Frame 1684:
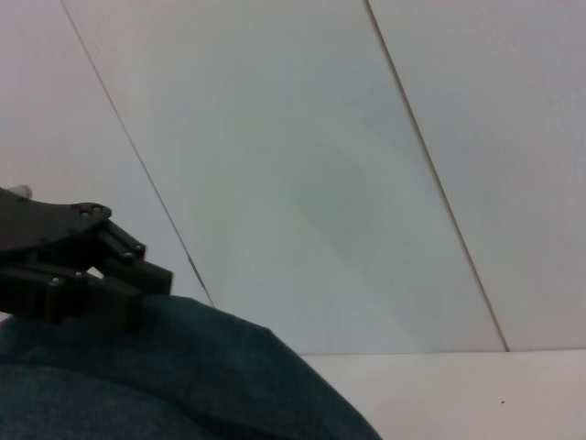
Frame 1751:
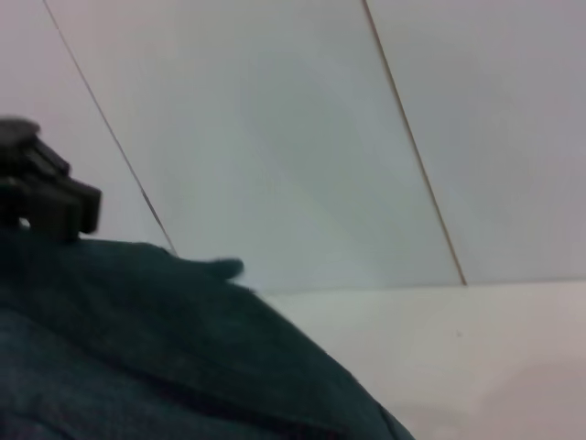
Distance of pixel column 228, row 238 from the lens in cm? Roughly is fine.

59 centimetres

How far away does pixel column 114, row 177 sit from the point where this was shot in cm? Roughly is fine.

67 centimetres

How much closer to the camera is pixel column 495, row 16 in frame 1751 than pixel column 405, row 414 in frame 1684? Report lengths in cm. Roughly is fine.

11 centimetres

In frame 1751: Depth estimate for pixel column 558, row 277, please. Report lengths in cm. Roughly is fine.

40 centimetres

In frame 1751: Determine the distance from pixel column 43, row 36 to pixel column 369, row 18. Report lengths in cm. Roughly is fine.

40 centimetres

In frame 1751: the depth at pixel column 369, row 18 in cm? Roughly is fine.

38 centimetres

